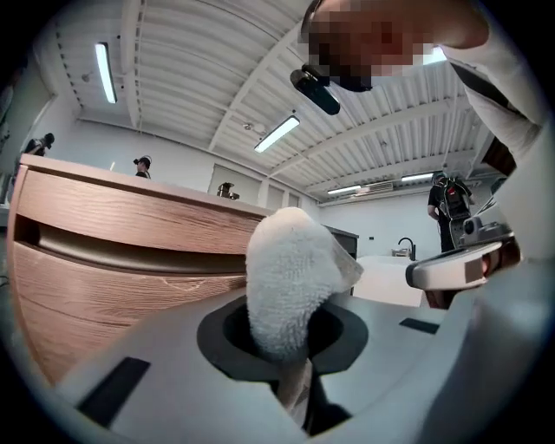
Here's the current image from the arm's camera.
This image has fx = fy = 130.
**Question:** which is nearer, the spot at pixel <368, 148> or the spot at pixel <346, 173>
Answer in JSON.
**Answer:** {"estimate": "spot at pixel <368, 148>"}

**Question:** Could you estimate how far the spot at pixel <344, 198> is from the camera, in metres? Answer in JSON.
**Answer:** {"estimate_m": 5.02}

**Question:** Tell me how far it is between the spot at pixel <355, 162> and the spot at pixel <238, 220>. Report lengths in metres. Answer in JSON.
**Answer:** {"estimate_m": 4.03}

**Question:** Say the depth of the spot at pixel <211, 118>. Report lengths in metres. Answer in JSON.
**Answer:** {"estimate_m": 2.10}

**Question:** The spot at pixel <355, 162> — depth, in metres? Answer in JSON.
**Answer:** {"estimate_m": 3.15}

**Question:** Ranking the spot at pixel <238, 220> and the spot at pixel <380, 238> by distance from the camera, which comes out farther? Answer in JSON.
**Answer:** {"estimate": "spot at pixel <380, 238>"}

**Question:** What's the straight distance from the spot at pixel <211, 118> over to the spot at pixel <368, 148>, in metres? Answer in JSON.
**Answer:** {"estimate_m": 3.55}

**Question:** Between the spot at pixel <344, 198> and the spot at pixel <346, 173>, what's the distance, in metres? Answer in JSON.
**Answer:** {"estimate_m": 1.50}

